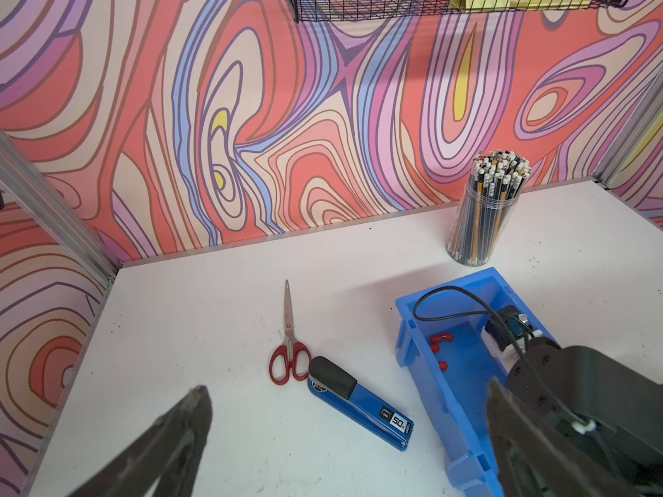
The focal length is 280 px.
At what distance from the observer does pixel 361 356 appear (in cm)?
43.0

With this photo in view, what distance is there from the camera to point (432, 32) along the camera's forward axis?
0.437 meters

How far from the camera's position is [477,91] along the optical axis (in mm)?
511

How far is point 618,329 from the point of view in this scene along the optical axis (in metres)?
0.419

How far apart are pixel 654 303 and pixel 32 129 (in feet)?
3.292

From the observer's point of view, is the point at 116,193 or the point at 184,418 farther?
the point at 116,193

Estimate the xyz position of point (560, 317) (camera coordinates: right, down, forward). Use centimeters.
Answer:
(37.8, 10.7, 44.1)

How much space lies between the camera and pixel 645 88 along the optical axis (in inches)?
22.03

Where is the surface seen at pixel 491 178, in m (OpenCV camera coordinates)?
(0.239, -0.098, 0.399)

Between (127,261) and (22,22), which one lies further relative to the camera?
(127,261)

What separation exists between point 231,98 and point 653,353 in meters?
0.743

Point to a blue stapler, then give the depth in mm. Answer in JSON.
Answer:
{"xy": [371, 408], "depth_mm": 343}

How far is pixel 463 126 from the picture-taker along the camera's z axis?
553 mm

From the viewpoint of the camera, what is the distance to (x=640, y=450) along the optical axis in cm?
13.8

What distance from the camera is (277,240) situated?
24.00 inches

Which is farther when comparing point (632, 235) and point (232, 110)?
point (632, 235)

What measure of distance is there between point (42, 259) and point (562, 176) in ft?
3.581

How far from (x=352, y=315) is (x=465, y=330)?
0.609 ft
